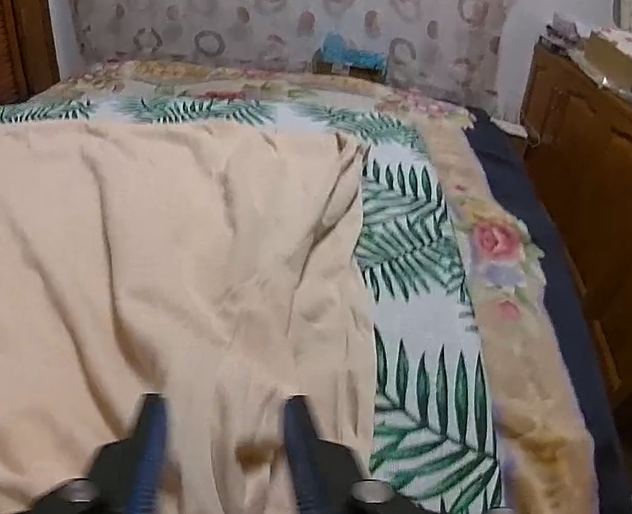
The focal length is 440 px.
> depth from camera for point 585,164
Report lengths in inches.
Roughly 56.0 inches.
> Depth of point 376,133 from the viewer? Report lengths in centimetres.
It's about 46.3 centimetres away.
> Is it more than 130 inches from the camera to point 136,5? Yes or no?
no
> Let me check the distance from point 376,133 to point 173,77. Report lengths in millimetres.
Straight line: 1147 millimetres.
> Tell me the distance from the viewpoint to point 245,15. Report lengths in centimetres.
It's 193.8 centimetres away.
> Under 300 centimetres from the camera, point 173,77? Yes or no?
yes
